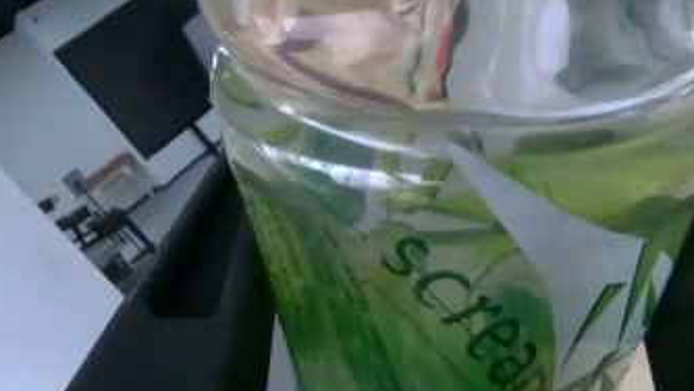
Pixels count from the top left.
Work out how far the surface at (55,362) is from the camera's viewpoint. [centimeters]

339.8 centimeters

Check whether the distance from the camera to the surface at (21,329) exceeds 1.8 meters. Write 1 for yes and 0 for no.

1

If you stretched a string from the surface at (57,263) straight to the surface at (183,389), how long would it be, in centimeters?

365.5 centimeters

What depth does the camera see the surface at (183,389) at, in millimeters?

75 millimeters

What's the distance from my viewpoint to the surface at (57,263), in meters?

3.449 meters

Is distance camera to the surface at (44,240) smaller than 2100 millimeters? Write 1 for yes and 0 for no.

0

